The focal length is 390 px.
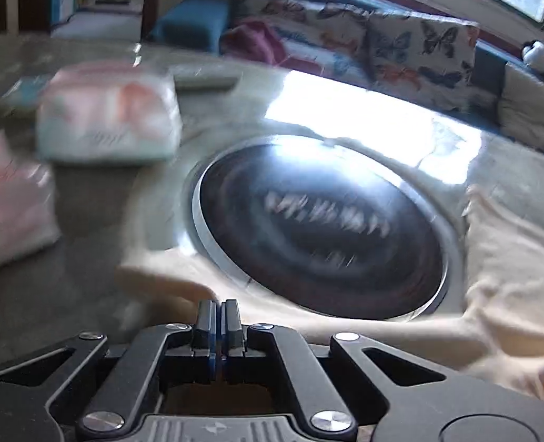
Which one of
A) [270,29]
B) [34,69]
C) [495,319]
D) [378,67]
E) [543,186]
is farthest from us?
[378,67]

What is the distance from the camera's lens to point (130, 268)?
23.8 centimetres

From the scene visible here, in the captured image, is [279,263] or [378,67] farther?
[378,67]

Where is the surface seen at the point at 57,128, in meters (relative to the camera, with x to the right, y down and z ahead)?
(-0.172, -0.076, 0.276)

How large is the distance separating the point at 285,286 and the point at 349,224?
0.327ft

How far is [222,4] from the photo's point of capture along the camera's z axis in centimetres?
155.4

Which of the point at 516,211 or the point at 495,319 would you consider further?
the point at 516,211

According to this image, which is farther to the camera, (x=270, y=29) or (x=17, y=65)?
(x=270, y=29)

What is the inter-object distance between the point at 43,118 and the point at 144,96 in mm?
87

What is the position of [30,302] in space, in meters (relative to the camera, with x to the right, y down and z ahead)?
(-0.144, 0.051, 0.199)

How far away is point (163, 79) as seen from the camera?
1.095ft

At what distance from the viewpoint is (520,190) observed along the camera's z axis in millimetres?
501

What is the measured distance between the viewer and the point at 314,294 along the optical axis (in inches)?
10.69

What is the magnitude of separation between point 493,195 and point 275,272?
35.2cm

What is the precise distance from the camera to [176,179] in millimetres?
327

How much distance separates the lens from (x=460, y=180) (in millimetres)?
463

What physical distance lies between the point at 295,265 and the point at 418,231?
147 mm

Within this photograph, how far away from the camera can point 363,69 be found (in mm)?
1726

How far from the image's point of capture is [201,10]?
1317 millimetres

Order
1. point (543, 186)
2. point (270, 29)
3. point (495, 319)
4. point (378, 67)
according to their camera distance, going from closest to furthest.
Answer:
1. point (495, 319)
2. point (543, 186)
3. point (270, 29)
4. point (378, 67)

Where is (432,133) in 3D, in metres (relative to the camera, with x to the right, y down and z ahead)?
(0.250, -0.132, 0.556)

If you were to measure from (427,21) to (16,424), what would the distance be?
81.38 inches

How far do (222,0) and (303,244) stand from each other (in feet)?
5.846
